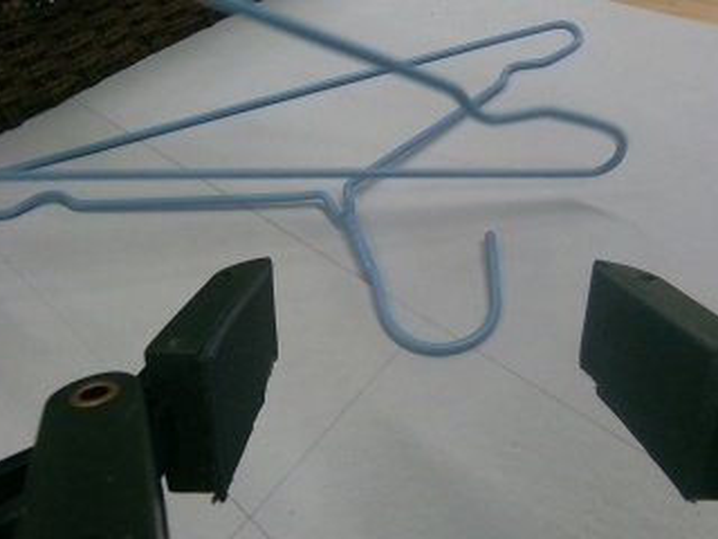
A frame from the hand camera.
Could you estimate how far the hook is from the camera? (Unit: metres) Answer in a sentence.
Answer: It's about 0.179 meters away.
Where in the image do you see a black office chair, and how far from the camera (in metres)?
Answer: No black office chair in view, so I can't say.
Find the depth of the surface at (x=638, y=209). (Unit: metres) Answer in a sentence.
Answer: That's 0.215 meters.
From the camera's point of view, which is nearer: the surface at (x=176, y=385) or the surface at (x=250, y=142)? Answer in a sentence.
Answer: The surface at (x=176, y=385) is in front.
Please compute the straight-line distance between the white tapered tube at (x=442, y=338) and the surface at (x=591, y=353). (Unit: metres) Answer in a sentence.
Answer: I don't see the white tapered tube anywhere in the frame.
